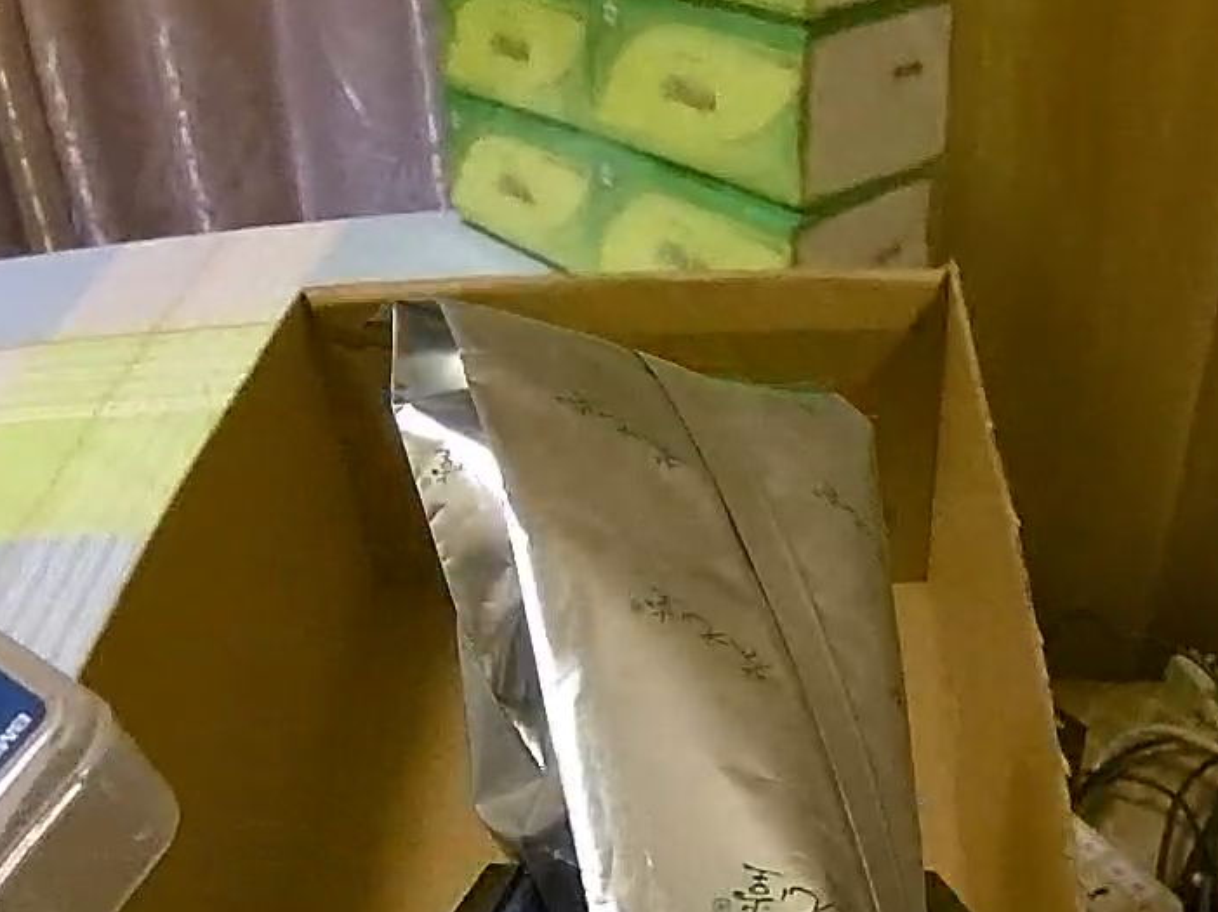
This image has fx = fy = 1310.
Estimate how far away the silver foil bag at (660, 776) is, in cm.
12.4
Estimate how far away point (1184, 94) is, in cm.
68.0
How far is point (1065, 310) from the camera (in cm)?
77.5
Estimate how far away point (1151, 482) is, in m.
0.869
